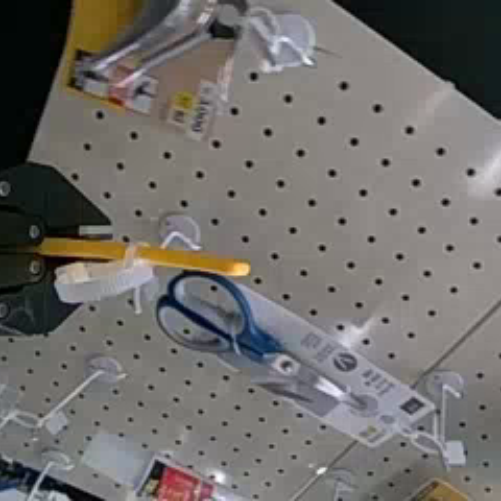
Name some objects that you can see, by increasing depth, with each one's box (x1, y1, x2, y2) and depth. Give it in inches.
1. metal pliers: [84, 0, 248, 88]; 9.1 in
2. white pegboard hook: [244, 6, 317, 73]; 12.1 in
3. blue-handled scissors: [157, 271, 284, 363]; 12.6 in
4. white pegboard hook: [159, 213, 202, 250]; 14.9 in
5. white pegboard hook: [25, 449, 75, 501]; 20.8 in

